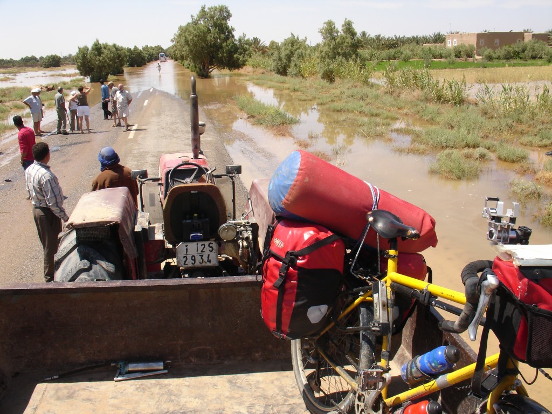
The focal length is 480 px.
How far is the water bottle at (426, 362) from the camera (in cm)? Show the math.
Opposite edges: (401, 377), (460, 352)
Physical size ≈ 34.6 cm
Size in the image = √((460 - 401)² + (377 - 352)²) = 64 px
Depth = focal length · physical size / size in the image = 480 · 34.6 / 64 = 259.5 cm
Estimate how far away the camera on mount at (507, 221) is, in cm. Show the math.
Opposite edges: (487, 229), (531, 229)
Physical size ≈ 21.7 cm
Size in the image = 531 - 487 = 44 px
Depth = focal length · physical size / size in the image = 480 · 21.7 / 44 = 236.7 cm
